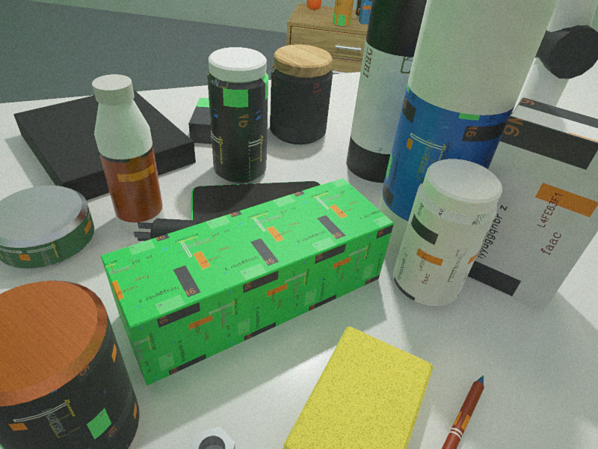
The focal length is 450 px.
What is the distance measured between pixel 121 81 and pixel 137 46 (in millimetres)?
2974

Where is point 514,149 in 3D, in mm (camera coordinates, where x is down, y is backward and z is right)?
(-57, -337, 162)

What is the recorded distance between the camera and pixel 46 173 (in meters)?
0.503

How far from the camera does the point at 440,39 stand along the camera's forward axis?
12.67 inches

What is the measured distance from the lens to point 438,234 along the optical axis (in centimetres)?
34.0

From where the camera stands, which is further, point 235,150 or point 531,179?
point 235,150

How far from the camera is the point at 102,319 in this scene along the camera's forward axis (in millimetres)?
235

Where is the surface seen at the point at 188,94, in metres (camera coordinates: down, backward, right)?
(-0.195, -0.674, -0.166)

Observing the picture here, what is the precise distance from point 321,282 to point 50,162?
31.6cm

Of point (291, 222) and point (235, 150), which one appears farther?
point (235, 150)

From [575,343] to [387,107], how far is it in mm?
279

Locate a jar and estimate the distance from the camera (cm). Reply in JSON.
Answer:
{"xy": [445, 230], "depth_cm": 33.5}

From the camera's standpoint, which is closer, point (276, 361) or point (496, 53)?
point (496, 53)

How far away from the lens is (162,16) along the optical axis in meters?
3.441

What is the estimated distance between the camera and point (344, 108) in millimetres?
673

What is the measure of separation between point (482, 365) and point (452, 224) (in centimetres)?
11.9

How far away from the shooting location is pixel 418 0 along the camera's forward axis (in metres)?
0.407

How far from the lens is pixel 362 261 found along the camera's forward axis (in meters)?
0.381
